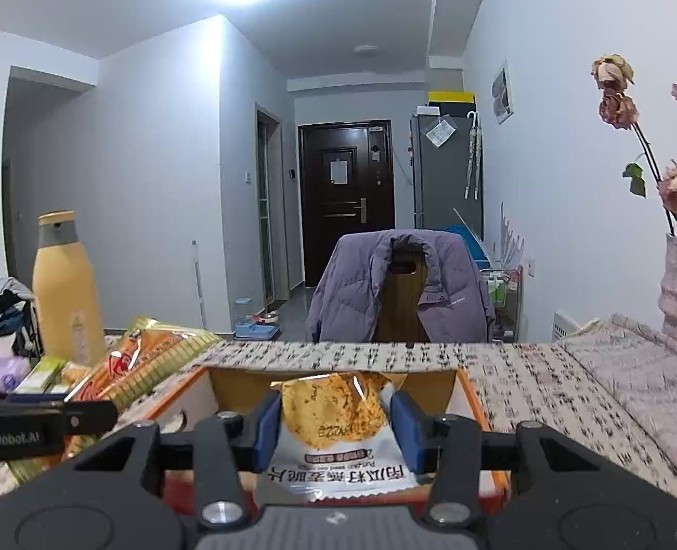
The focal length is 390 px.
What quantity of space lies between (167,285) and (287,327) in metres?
1.086

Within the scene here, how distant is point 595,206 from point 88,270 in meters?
1.436

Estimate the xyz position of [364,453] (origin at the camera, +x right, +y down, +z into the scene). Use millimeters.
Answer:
(8, 54, 109)

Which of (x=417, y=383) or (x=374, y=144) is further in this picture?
(x=374, y=144)

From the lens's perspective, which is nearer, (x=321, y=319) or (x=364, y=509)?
(x=364, y=509)

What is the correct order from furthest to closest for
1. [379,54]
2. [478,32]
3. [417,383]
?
[379,54], [478,32], [417,383]

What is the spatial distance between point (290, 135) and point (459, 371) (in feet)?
14.840

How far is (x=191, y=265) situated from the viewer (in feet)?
9.425

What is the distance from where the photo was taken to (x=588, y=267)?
1159 mm

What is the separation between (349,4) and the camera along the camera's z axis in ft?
8.454

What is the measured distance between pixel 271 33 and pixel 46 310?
10.970ft

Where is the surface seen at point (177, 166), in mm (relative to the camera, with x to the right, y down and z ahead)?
(-1247, -863, 2755)

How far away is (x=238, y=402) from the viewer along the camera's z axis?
0.478m

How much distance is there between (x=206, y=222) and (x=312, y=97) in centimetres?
261.8

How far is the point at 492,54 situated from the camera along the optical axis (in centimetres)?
212.2

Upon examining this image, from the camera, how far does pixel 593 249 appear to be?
1117 millimetres

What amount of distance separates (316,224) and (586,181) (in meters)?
3.925

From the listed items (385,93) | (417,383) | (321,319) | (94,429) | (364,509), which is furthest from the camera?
(385,93)

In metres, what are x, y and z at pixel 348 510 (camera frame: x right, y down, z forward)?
(0.002, 0.038, 0.055)

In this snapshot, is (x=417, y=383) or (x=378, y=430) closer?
(x=378, y=430)

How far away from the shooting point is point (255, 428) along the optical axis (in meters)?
0.100

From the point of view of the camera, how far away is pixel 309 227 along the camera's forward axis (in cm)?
488.9

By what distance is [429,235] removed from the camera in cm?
123.2
